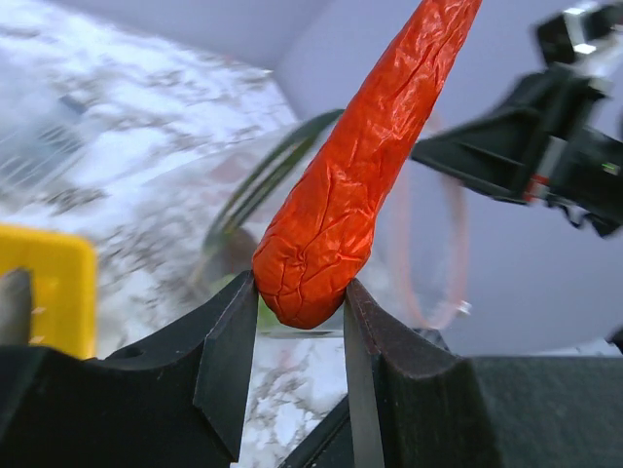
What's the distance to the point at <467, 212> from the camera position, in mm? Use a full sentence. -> The estimated depth of the point at <467, 212> from the camera is 805 mm.
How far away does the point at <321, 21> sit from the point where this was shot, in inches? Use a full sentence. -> The camera sees the point at <321, 21> at a depth of 35.7 in.
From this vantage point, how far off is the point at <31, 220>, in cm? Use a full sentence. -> Measured from the camera, the point at <31, 220> is 38.1 cm away.
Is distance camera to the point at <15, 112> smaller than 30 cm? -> No.
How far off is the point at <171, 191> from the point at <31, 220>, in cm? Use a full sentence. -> Taking depth into account, the point at <31, 220> and the point at <171, 191> are 18.3 cm apart.
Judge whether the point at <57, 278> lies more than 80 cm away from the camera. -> No.
